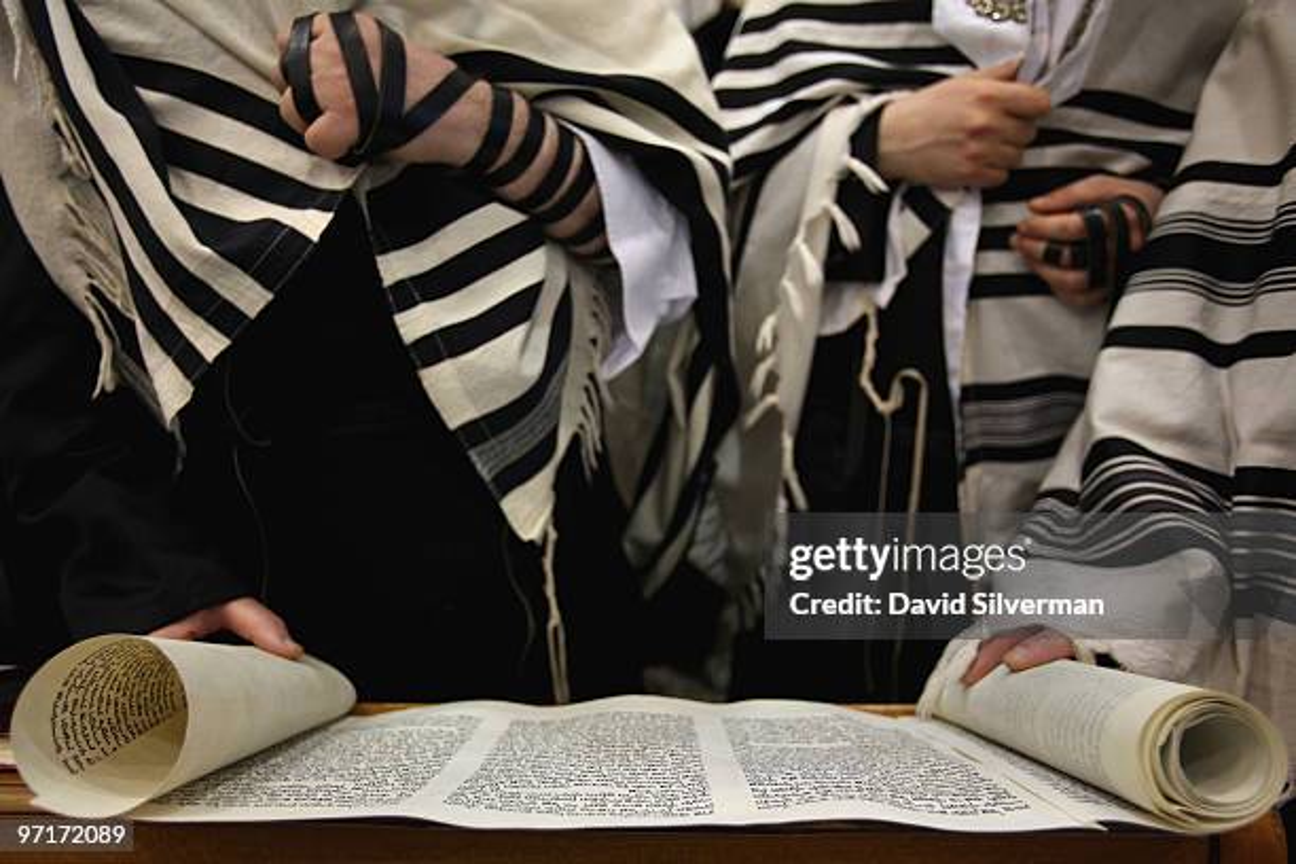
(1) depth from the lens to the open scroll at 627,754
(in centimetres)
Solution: Approximately 96.9 centimetres.
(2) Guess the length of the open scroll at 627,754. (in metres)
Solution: Approximately 0.660 metres.
